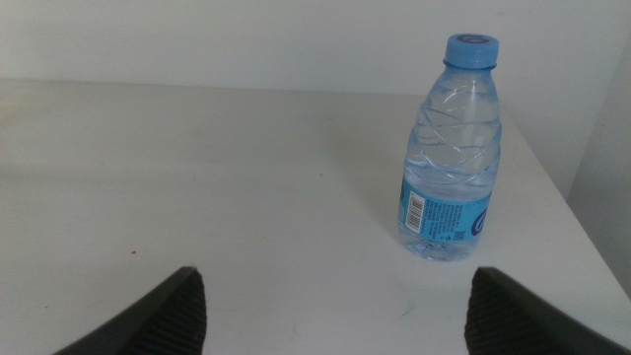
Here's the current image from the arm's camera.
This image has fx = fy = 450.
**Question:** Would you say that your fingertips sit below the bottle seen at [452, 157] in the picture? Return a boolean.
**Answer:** true

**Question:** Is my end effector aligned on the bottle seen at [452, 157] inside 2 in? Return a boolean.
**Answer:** false

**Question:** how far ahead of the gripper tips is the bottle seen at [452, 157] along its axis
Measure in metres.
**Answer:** 0.185 m

